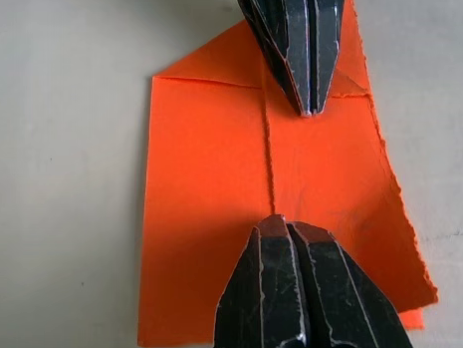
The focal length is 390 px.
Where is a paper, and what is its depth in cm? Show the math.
Pixel: (234, 162)
Edge pixels: (147, 177), (387, 159)
Span in the image = sqrt((387 - 147)^2 + (177 - 159)^2) = 241 px
Actual span ≈ 7.2 cm
Depth = focal length * actual span / span in the image = 390 * 7.2 / 241 = 11.7 cm
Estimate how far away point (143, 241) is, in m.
0.100
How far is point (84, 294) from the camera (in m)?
0.094
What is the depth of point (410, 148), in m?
0.126
